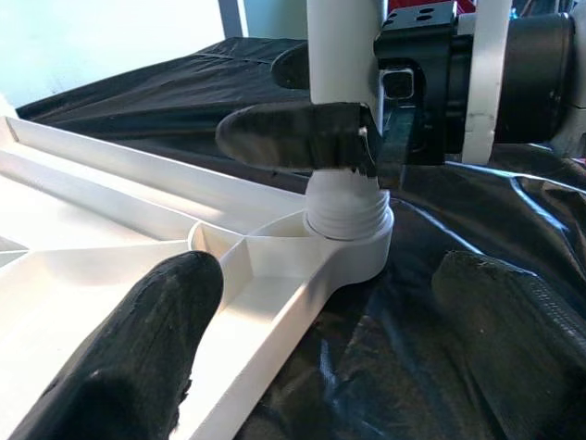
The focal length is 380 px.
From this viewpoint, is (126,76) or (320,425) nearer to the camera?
(320,425)

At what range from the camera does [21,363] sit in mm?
187

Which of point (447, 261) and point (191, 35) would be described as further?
point (191, 35)

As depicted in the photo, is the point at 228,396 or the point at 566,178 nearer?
the point at 228,396

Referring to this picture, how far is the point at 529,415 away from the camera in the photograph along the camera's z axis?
2.64 inches

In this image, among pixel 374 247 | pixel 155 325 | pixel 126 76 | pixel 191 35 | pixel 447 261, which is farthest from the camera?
pixel 191 35

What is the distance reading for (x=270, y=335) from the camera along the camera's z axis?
0.523ft

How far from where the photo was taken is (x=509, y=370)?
7.1 cm

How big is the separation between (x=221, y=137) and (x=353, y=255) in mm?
94

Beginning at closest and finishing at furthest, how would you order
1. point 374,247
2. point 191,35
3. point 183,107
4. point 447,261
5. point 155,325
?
point 155,325 < point 447,261 < point 374,247 < point 183,107 < point 191,35

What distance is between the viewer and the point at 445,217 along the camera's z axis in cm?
25.7

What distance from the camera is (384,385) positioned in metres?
0.163

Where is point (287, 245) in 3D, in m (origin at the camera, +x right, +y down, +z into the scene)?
(-0.003, 0.015, 0.210)

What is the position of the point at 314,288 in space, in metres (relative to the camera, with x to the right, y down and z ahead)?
(0.010, 0.035, 0.187)

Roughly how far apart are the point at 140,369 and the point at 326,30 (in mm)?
144

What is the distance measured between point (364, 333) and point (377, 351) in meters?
0.012

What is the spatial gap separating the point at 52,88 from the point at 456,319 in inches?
28.68

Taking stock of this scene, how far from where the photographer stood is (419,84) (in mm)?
141

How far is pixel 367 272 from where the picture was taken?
0.212m

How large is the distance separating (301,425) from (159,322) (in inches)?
4.39

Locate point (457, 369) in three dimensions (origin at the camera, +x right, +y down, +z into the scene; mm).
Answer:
(73, 66, 163)

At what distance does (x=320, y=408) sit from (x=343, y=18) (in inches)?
6.41

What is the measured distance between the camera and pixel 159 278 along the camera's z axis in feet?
0.252
